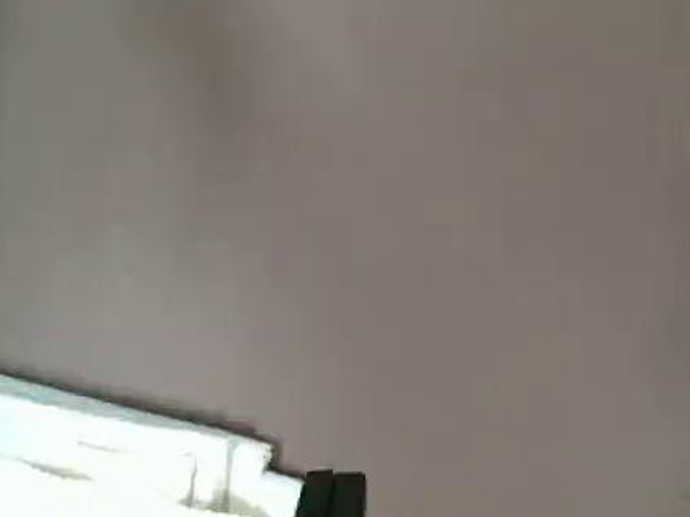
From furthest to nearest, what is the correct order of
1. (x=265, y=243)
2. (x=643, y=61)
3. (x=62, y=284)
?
(x=62, y=284) → (x=265, y=243) → (x=643, y=61)

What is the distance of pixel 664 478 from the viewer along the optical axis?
27.9cm

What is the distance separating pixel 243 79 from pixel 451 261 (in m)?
0.142

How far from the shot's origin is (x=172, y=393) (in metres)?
0.339

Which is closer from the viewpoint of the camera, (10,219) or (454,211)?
(454,211)

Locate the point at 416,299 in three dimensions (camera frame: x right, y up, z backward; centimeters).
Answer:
(3.5, -2.0, -30.8)

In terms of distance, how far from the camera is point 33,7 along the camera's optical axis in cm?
36.2

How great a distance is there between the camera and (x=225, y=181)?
333 millimetres

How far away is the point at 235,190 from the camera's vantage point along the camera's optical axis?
0.331 metres

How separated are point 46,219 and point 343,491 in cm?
28.6

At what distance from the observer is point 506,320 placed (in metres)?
0.297

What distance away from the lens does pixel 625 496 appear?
11.14 inches

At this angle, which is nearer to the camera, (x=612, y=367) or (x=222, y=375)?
(x=612, y=367)

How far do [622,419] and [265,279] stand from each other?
18.6 centimetres

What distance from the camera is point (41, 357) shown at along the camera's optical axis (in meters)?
0.358

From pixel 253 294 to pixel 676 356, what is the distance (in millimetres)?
206

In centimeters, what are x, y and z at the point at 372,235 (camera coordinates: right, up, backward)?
(1.4, 1.1, -31.4)

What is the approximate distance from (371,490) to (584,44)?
23.8cm

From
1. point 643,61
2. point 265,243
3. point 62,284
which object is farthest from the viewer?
point 62,284

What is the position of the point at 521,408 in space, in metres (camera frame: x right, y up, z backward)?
(0.084, -0.072, -0.295)

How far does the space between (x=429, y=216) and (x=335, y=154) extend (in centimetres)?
5.7

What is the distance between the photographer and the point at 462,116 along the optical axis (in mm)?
304

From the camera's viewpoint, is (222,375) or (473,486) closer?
(473,486)
